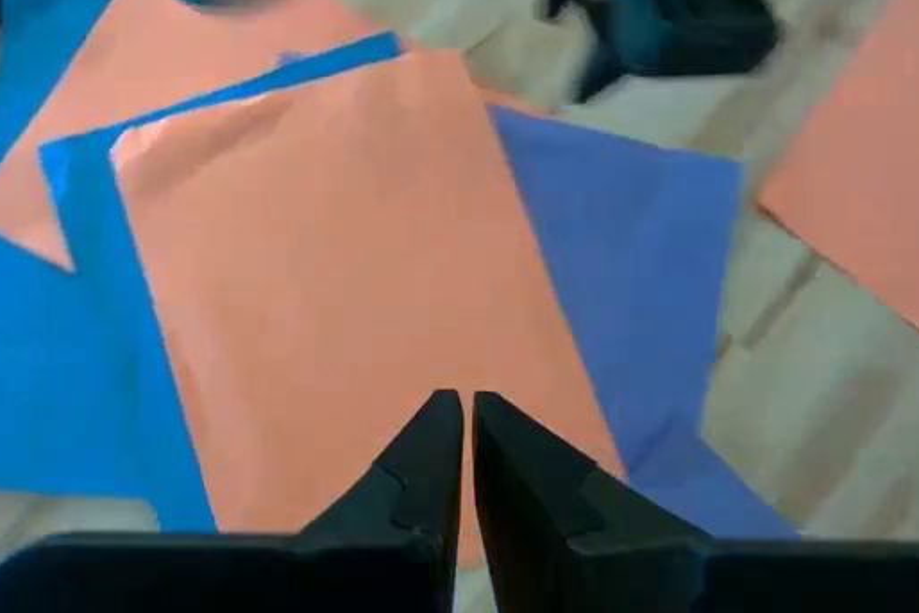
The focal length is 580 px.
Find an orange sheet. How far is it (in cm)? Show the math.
Pixel: (335, 240)
Edges: (169, 361), (539, 255)
Size in the image = sqrt((539 - 169)^2 + (361 - 255)^2) = 385 px
Real size ≈ 23.0 cm
Distance from the camera = focal length * real size / size in the image = 580 * 23.0 / 385 = 34.6 cm
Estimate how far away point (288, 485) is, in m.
0.325
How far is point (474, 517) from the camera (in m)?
0.333
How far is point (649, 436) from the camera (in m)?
0.351
